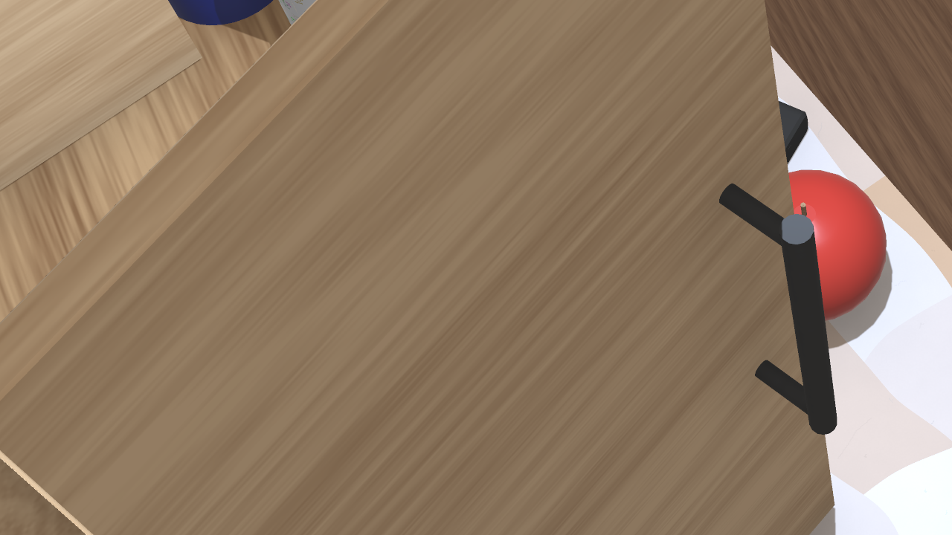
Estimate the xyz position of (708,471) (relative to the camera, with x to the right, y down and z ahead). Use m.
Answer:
(0.094, 0.082, 0.859)

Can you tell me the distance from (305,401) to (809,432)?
42.2cm

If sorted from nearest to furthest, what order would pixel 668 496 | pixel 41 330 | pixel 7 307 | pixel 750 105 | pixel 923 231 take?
pixel 41 330 < pixel 750 105 < pixel 668 496 < pixel 923 231 < pixel 7 307

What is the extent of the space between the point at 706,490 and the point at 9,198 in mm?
517

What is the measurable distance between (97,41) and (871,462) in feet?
1.553

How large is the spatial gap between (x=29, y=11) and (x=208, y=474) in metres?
0.628

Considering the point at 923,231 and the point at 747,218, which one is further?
the point at 923,231

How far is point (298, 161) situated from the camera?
1.615ft

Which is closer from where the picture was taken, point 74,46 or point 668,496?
point 668,496

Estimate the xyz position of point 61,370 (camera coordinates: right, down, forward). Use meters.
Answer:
(-0.091, 0.023, 0.468)

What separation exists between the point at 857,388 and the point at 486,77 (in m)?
0.575

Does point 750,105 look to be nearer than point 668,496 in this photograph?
Yes

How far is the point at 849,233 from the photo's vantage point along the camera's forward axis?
3.394 ft

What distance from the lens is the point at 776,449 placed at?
2.995ft

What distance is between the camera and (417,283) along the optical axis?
572 mm

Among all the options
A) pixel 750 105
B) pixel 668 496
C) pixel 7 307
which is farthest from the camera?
pixel 7 307

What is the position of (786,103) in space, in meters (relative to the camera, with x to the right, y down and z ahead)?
(0.167, -0.088, 1.146)

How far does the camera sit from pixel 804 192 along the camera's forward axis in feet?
3.425

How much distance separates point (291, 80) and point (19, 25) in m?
0.684

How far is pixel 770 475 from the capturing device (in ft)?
3.049

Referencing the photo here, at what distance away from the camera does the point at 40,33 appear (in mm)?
1138

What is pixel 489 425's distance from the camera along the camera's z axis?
2.179 ft

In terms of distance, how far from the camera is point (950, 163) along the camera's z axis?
205.8 centimetres
